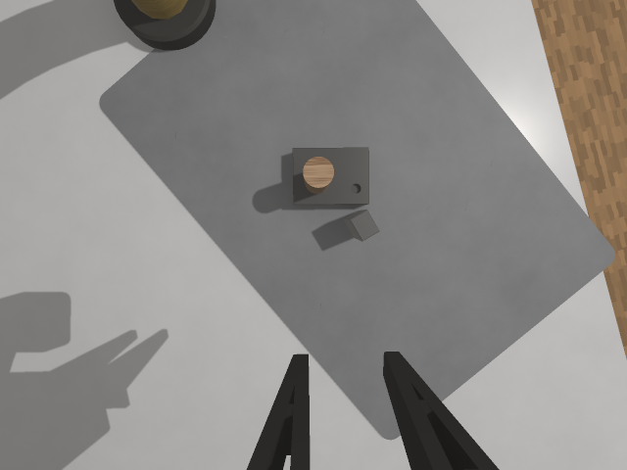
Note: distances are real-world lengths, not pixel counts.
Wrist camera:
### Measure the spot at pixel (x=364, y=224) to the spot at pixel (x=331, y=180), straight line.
About 5.1 centimetres.

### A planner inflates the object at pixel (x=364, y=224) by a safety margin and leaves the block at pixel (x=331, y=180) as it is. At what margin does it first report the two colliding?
About 0.6 centimetres.

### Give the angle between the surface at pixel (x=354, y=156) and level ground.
About 0 degrees.

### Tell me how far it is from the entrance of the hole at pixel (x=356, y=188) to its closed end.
About 0.5 centimetres.

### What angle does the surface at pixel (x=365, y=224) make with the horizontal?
About 0 degrees.

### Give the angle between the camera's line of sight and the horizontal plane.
About 87 degrees.

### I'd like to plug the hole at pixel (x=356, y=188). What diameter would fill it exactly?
About 0.9 centimetres.

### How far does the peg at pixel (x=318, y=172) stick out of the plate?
About 6.3 centimetres.

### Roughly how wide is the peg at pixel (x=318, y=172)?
About 2.3 centimetres.

